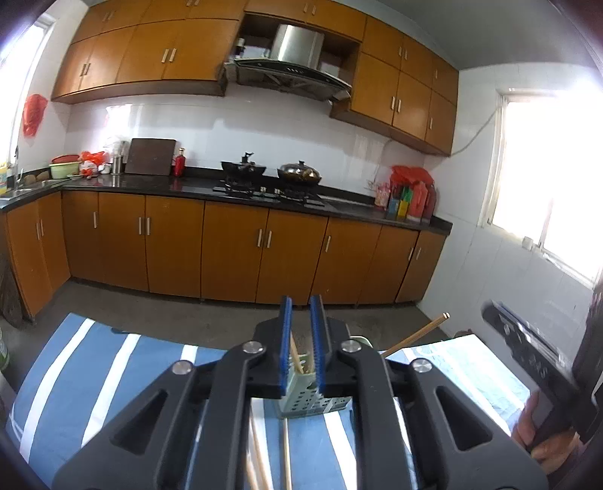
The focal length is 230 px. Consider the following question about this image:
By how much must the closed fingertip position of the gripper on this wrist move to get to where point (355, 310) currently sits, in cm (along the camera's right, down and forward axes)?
(44.2, 48.8, 167.4)

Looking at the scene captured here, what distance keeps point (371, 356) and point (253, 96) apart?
1955mm

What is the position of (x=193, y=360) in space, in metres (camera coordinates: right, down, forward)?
(-0.205, 0.218, 0.371)

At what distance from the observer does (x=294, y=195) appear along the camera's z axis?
1.556 metres

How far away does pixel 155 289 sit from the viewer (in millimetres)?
1331

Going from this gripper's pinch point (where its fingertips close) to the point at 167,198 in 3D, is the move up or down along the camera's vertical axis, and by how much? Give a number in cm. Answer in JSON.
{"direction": "up", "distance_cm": 30.8}

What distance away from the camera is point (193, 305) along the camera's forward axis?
4.713ft

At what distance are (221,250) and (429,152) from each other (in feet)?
6.882

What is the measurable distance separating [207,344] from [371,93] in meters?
1.997

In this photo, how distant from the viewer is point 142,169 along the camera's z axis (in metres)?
1.438

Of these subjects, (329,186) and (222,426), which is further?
(329,186)

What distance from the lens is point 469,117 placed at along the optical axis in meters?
1.441

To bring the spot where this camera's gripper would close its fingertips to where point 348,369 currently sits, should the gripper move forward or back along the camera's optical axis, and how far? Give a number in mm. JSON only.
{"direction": "back", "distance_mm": 60}

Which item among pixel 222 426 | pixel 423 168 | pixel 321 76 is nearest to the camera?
pixel 222 426

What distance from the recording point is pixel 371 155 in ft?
6.390

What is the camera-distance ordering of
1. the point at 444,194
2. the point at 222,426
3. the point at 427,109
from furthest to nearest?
the point at 444,194, the point at 427,109, the point at 222,426

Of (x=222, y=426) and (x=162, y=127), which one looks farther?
(x=162, y=127)

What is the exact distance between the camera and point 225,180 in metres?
1.573

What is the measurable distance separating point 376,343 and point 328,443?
1.324m

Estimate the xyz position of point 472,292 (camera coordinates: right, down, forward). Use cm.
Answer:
(137.4, 37.1, 146.4)

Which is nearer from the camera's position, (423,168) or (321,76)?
(321,76)

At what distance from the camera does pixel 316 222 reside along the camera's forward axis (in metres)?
1.440

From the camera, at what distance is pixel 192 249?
1.302 m

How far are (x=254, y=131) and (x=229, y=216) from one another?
820mm

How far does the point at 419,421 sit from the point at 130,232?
1558 mm

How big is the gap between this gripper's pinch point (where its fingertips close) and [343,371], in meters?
0.063

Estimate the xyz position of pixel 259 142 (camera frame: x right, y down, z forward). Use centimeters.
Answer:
(-32.6, -82.3, 169.1)
